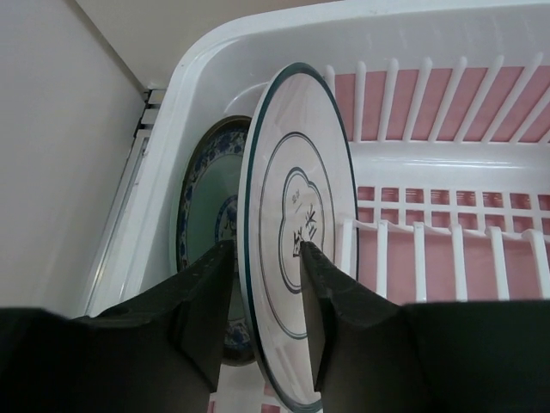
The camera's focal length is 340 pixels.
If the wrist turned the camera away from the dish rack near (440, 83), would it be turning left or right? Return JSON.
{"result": "left"}
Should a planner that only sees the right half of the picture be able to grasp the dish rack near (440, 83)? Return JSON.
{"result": "yes"}
